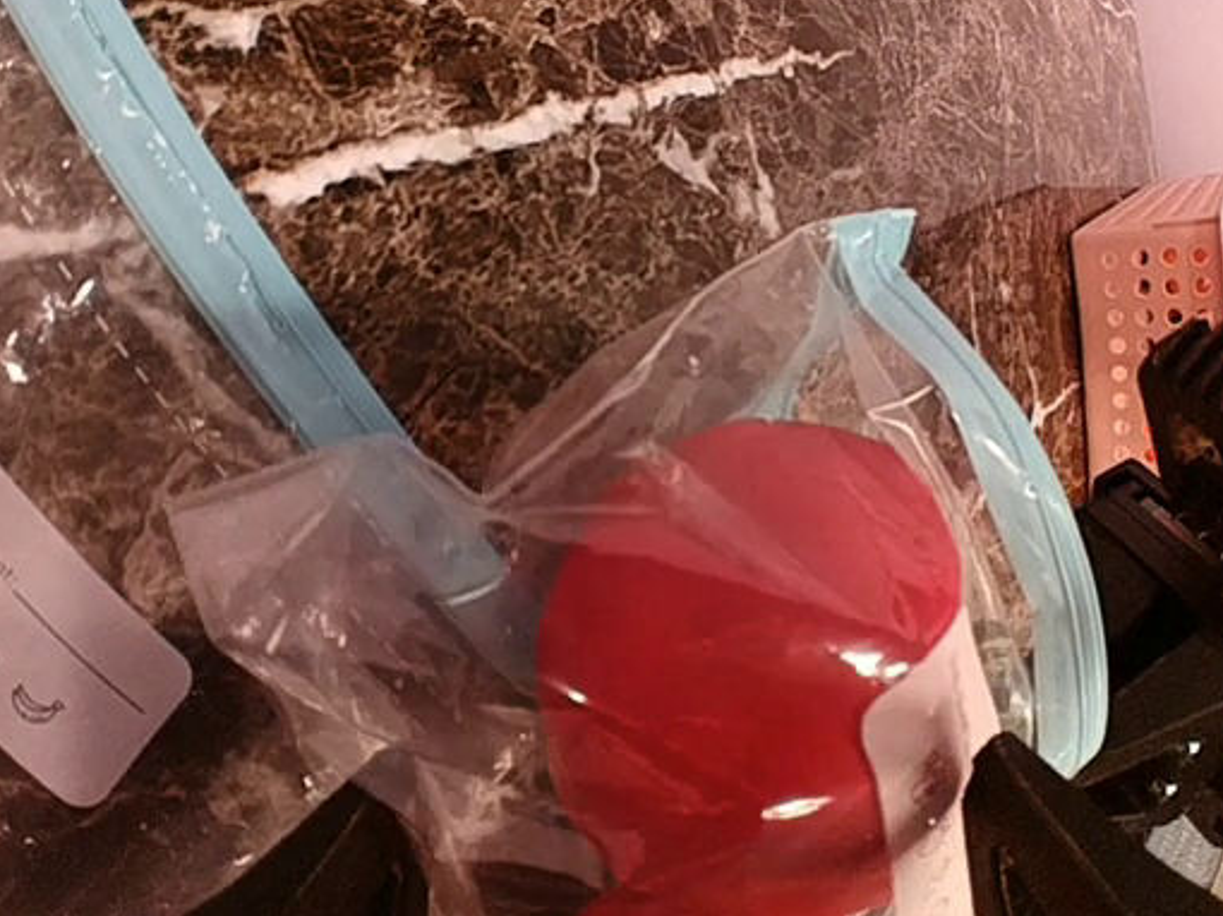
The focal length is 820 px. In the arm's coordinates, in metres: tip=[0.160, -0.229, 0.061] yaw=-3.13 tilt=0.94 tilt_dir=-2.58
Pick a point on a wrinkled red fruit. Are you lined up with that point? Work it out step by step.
Wrinkled red fruit: pixel (732, 615)
Going straight down, the gripper lands at: (702, 789)
Offset right in the picture ≈ -0.003 m
Offset up in the picture ≈ 0.026 m
Picture right, in the arm's axes = (cos(yaw), sin(yaw)) = (cos(-3.13), sin(-3.13)) = (-1.000, -0.012)
Picture up, in the arm's axes = (-sin(yaw), cos(yaw)) = (0.012, -1.000)
Move = offset right × picture right + offset up × picture up = -0.003 × (-1.000, -0.012) + 0.026 × (0.012, -1.000) = (0.003, -0.026) m
New position = tip + move = (0.160, -0.229) + (0.003, -0.026) = (0.163, -0.255) m
Length of the move = √(0.003² + (-0.026)²) = 0.026 m
Lined up (within 0.02 m)? 0.026 ≥ 0.02, so no
